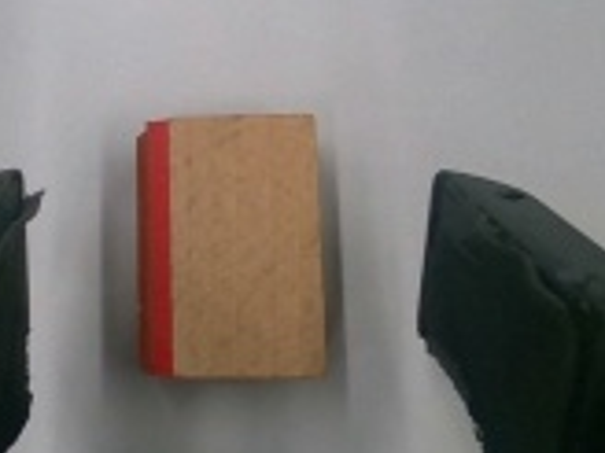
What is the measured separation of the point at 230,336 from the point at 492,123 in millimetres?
53

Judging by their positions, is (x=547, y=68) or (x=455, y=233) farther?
(x=547, y=68)

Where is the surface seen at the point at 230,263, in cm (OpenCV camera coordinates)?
(-1.0, 0.5, 10.7)

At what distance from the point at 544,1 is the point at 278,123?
0.163ft

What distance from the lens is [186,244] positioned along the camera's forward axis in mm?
107

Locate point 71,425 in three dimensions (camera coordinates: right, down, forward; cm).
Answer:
(-3.5, 3.0, 11.9)

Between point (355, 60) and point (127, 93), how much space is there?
0.036 m

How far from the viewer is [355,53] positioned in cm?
12.7

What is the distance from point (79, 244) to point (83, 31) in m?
0.035

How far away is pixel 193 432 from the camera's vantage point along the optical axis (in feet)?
0.395

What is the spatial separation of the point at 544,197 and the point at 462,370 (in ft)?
0.143

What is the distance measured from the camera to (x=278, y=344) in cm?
10.7

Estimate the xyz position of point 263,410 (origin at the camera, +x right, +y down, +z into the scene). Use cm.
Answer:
(-0.6, 2.7, 12.1)

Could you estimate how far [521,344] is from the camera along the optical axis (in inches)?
3.14

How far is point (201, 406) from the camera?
0.396ft

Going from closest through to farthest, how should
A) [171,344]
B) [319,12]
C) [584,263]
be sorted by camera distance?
[584,263]
[171,344]
[319,12]

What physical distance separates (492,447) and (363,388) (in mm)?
37

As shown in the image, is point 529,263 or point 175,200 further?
point 175,200

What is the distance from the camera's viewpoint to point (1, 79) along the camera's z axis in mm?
122

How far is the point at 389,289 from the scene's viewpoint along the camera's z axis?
124 millimetres

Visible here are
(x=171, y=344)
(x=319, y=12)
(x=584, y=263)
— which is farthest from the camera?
(x=319, y=12)

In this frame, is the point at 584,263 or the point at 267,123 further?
the point at 267,123

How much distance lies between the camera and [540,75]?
0.129m
